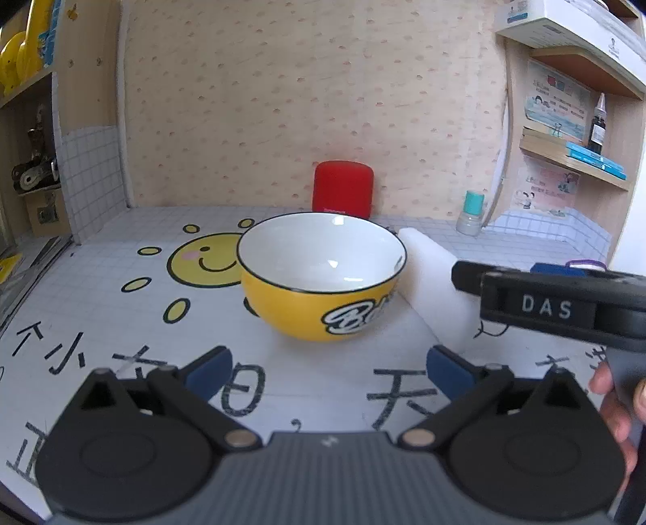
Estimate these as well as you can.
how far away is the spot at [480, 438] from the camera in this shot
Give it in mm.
~53 mm
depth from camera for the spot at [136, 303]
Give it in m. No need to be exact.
~0.23 m
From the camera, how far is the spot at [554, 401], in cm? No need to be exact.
~6 cm
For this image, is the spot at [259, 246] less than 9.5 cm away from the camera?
No
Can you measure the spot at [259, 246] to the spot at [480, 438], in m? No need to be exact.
~0.19 m
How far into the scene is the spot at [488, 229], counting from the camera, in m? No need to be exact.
~0.43 m
